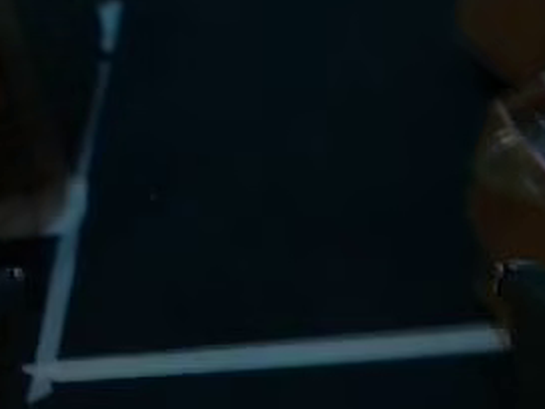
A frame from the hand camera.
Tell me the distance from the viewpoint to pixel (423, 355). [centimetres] Roughly 101.8 cm from the viewpoint.
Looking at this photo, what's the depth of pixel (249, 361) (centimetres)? 103.9 cm from the camera.
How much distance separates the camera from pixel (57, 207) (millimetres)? About 1279 mm from the camera.
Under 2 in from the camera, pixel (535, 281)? No.
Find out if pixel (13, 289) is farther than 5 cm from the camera Yes.
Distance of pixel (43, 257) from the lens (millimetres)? Depth: 1208 mm.
